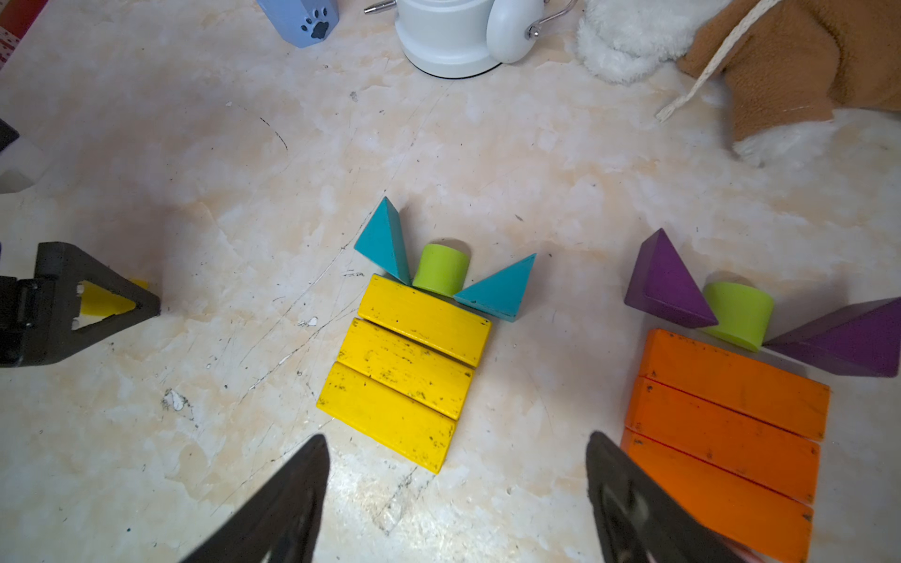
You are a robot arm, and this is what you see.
Q1. Which of the lime stub or the orange bars has the larger y coordinate if y increases downward in the image? Answer in JSON.
A1. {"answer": "the orange bars"}

Q2. Packing a shelf left to right in the order shown in the photo, does the orange bars go in before or after the lime stub? Answer in JSON.
A2. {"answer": "after"}

Q3. If the camera were level and pointing due south, would the orange bars be toward the east or west? Answer in JSON.
A3. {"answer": "west"}

Q4. Once the picture is rotated 180 degrees, which would have the smaller top-origin y pixel value, the orange bars or the lime stub? Answer in JSON.
A4. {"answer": "the orange bars"}

